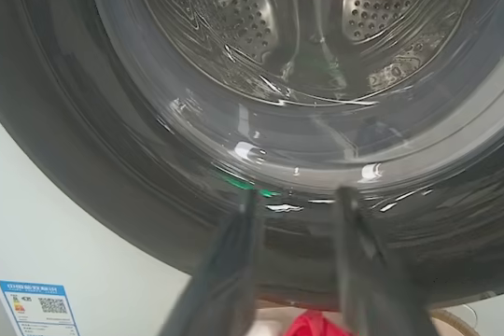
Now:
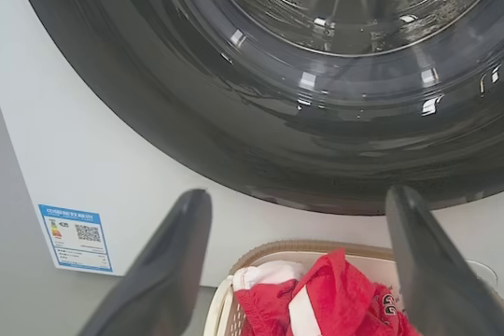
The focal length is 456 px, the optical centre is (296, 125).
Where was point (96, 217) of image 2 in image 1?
[60, 289]
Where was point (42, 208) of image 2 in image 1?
[2, 284]
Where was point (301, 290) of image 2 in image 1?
out of view
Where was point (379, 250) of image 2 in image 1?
hidden
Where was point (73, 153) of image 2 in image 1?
[32, 226]
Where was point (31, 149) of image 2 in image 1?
out of view
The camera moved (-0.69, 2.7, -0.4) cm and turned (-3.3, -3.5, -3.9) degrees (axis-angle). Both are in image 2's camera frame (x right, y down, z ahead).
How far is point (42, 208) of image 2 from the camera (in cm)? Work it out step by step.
Same point in image 1: (2, 284)
Lens distortion: too large to triangulate
Depth by eye ≈ 51.8 cm
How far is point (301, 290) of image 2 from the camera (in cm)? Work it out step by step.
Same point in image 1: out of view, so can't triangulate
Depth by eye ≈ 40.9 cm
